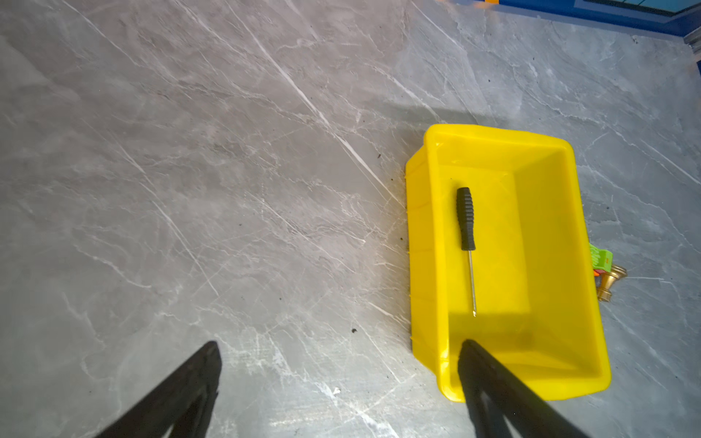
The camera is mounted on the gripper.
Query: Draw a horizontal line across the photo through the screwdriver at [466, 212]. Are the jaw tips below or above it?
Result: below
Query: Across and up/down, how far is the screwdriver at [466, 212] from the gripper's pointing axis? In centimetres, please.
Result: right by 14.9 cm / down by 4.6 cm
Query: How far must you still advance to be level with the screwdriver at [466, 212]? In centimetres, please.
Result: 21.1 cm
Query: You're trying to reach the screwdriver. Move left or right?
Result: right
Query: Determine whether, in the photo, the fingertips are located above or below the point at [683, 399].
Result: above
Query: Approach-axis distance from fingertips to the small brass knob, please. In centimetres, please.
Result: 19.4 cm
